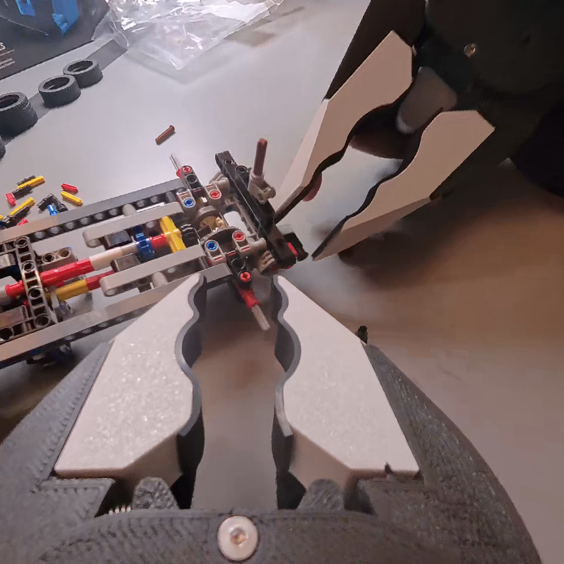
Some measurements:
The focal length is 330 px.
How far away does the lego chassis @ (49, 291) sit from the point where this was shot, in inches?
Approx. 6.1 inches.
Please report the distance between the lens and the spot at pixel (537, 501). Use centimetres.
Approx. 14.4 centimetres.
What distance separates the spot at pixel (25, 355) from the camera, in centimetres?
Approx. 13.3 centimetres.
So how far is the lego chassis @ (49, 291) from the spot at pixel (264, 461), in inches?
Approx. 5.3 inches.
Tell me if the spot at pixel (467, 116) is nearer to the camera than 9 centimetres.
No.
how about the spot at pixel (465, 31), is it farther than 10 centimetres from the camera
Yes.
